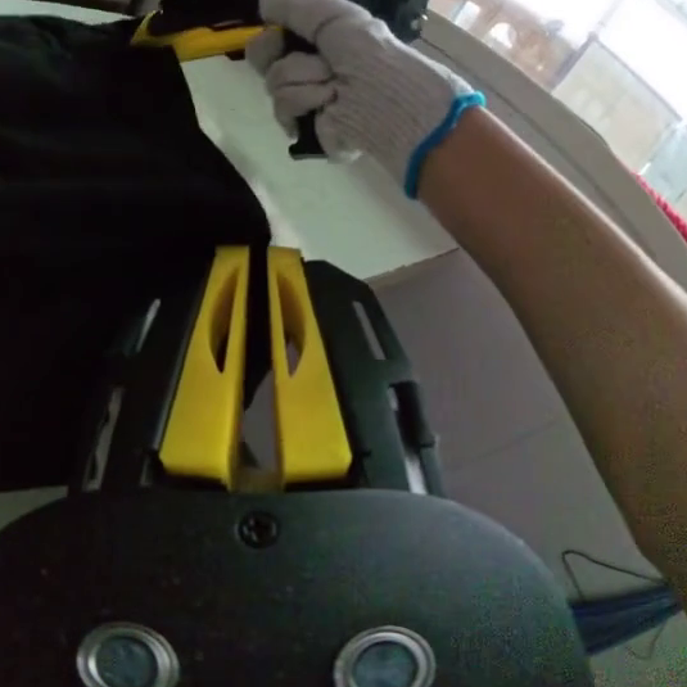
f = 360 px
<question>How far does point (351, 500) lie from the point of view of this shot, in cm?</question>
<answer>Depth: 5.8 centimeters.</answer>
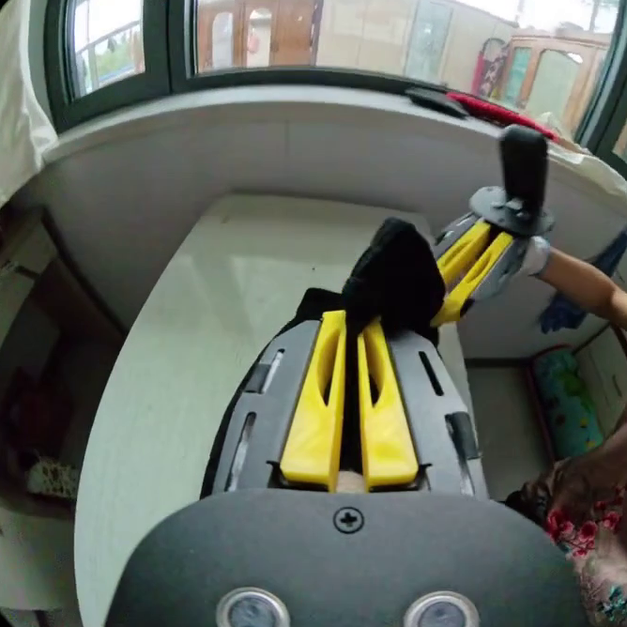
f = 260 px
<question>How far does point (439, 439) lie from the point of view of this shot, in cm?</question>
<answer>Depth: 6.2 centimeters.</answer>
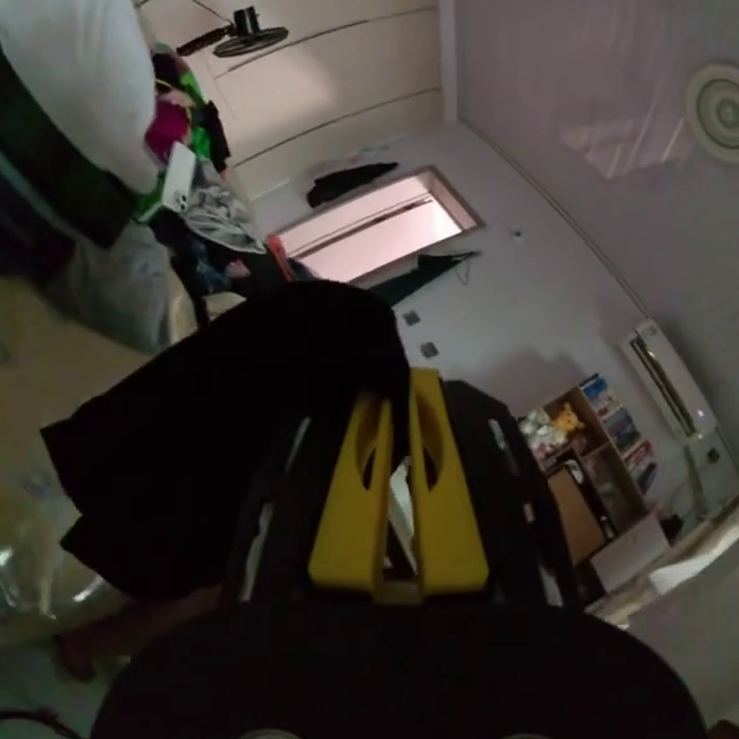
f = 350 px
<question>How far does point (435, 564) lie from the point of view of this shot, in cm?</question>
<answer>Depth: 6.0 centimeters.</answer>
